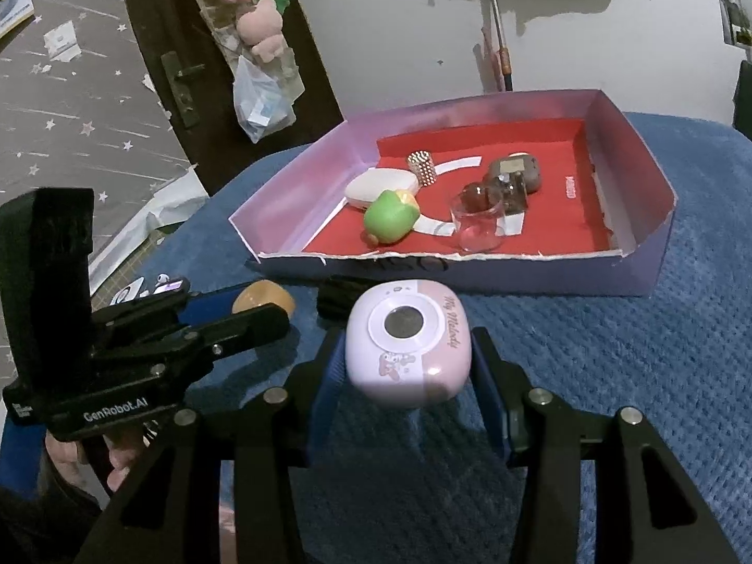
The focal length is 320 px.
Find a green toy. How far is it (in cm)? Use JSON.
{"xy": [392, 216], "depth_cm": 24.8}
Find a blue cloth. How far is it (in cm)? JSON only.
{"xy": [453, 500], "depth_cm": 11.0}
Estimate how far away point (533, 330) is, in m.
0.168
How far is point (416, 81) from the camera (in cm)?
120.1
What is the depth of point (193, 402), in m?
0.188
